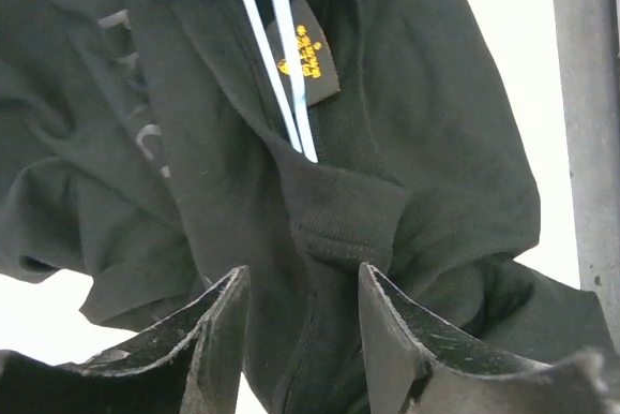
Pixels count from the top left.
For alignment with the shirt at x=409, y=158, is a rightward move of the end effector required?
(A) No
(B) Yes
B
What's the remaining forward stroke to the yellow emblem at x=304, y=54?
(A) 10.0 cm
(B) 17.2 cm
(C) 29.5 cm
A
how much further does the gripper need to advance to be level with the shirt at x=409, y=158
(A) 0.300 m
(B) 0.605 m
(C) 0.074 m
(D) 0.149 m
C
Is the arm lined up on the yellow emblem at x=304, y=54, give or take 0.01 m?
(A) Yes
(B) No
B
